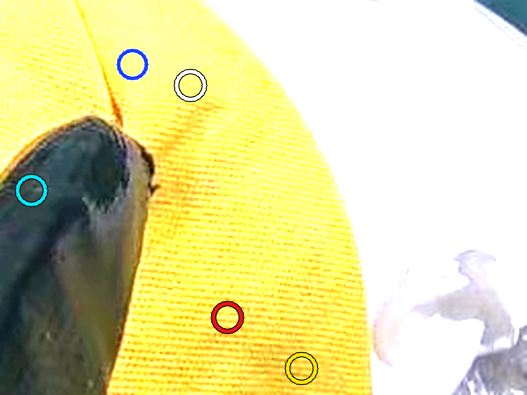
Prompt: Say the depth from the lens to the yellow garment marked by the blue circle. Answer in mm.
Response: Around 147 mm

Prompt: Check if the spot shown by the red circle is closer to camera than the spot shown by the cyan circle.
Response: Nope

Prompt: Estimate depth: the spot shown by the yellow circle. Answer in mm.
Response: Around 147 mm

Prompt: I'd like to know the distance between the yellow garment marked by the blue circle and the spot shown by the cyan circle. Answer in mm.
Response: Around 71 mm

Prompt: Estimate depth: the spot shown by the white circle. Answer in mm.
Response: Around 148 mm

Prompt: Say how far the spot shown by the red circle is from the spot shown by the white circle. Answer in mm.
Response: Around 42 mm

